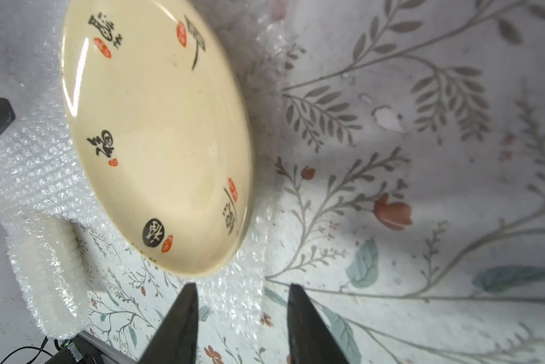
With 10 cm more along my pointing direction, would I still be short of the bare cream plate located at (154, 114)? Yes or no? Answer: No.
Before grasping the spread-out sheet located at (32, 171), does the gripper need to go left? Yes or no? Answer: Yes.
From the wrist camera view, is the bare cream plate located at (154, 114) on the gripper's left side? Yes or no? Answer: Yes.
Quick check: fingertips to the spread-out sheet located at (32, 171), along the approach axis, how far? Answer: 16.0 cm.
